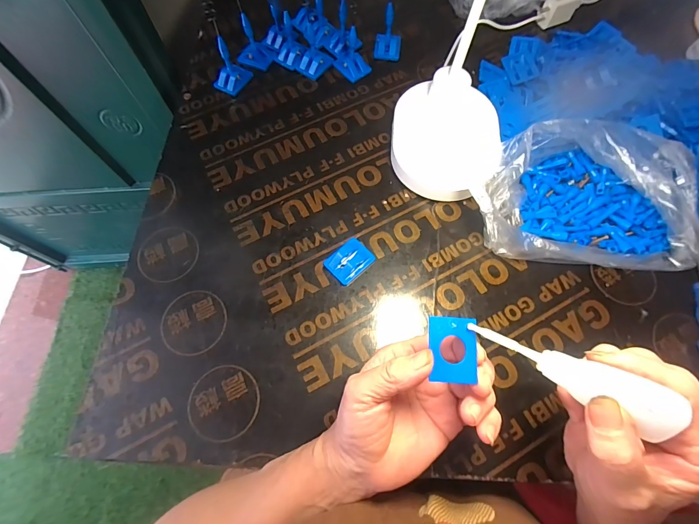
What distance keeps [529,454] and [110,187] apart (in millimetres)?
950

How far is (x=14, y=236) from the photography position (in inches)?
40.78

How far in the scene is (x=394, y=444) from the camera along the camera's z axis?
23.6 cm

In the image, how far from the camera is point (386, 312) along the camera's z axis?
333mm

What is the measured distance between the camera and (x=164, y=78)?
1.920 ft

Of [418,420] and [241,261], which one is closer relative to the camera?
[418,420]

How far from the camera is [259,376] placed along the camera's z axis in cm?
31.2

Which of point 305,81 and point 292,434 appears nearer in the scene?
point 292,434

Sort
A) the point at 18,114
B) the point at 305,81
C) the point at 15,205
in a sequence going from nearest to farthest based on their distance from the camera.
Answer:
the point at 305,81
the point at 18,114
the point at 15,205

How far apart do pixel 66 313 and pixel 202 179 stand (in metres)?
1.180

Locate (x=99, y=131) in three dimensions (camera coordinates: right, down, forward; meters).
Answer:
(-0.497, -0.259, 0.673)

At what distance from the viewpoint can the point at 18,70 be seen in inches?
21.44

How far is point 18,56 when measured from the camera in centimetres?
53.0

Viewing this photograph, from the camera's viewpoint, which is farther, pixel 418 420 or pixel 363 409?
pixel 418 420

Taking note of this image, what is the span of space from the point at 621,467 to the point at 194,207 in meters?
0.412

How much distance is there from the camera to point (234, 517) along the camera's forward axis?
0.258m

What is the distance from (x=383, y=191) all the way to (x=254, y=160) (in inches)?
6.22

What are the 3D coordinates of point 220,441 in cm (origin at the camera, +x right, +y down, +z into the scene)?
(-11.1, 15.4, 29.1)

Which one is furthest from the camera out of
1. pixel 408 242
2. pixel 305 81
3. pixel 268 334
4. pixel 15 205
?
pixel 15 205

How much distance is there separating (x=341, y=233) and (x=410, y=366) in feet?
0.609

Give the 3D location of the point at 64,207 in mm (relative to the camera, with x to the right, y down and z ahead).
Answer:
(-789, -150, 938)

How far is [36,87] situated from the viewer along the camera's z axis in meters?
0.573

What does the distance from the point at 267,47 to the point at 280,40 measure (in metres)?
0.023
